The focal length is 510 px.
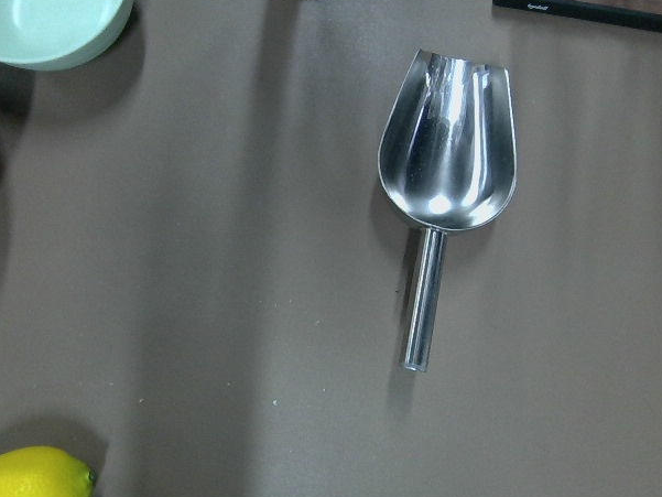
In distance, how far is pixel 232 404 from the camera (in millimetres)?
373

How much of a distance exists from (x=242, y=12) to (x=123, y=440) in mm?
331

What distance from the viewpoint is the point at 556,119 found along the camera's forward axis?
15.44 inches

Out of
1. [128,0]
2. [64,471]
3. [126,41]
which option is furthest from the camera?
[126,41]

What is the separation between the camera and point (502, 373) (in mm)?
379

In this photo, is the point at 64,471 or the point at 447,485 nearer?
the point at 64,471

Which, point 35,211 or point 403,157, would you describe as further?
point 35,211

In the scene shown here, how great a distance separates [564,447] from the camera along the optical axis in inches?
14.81

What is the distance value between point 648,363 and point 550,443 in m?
0.097

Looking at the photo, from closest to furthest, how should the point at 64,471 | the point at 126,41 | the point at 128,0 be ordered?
the point at 64,471 → the point at 128,0 → the point at 126,41

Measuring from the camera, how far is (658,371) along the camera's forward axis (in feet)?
1.252

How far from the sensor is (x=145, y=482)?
368 millimetres

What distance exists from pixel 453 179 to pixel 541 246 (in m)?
0.092

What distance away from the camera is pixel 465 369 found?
37.8cm

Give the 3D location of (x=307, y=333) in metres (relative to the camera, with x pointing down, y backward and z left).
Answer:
(0.063, -0.378, 0.017)

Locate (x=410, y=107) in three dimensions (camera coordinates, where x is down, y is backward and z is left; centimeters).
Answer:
(-10.0, -35.9, -5.6)

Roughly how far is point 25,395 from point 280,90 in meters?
0.291

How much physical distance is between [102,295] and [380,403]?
21.9 cm

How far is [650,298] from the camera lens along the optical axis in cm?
38.5

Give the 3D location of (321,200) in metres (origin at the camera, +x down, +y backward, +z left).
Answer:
(-0.037, -0.384, 0.007)

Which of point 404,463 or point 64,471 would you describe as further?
point 404,463

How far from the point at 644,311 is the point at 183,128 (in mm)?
376

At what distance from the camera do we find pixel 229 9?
392mm
